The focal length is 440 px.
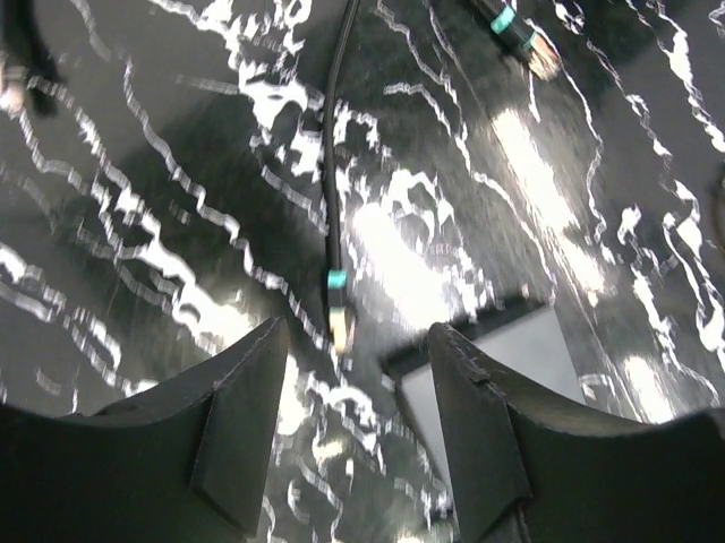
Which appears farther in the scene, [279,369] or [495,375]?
[279,369]

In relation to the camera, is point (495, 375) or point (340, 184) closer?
point (495, 375)

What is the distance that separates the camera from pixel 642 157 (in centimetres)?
27.4

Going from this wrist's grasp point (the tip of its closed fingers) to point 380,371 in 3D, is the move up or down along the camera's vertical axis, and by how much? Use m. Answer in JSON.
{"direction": "down", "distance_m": 0.039}

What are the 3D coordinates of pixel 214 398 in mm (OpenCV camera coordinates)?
(-28, 23, 81)

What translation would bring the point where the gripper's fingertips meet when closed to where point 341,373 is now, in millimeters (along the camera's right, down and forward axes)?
(-12, 39, 114)

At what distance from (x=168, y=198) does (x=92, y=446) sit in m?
0.21

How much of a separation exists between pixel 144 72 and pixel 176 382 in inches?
7.53

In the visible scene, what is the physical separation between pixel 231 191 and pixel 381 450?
18.0 centimetres

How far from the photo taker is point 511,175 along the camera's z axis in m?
0.26

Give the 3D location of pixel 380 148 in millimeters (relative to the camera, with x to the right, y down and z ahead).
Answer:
(9, -70, 244)

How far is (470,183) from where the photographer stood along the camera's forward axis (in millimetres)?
257

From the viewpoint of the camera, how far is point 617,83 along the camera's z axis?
10.32 inches

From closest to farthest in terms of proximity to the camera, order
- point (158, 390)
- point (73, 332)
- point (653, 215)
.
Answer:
1. point (158, 390)
2. point (73, 332)
3. point (653, 215)

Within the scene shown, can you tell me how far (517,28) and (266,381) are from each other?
23.0 centimetres

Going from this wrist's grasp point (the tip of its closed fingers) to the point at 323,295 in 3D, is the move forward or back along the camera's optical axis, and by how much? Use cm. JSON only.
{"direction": "forward", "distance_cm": 10.4}

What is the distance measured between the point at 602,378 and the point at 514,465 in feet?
0.88

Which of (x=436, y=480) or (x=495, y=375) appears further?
(x=436, y=480)

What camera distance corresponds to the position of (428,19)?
23.7 cm

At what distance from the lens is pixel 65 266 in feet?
0.74

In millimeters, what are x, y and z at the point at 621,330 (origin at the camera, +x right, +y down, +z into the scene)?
(172, 37, 293)

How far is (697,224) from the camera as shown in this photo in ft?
0.95

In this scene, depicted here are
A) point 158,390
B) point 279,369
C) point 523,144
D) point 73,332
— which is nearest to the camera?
point 158,390

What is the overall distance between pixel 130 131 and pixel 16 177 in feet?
0.19

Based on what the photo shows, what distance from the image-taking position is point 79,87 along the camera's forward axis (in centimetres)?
21.4

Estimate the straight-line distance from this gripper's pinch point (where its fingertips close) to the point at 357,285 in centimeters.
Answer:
10.7

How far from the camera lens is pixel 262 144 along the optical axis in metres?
0.23
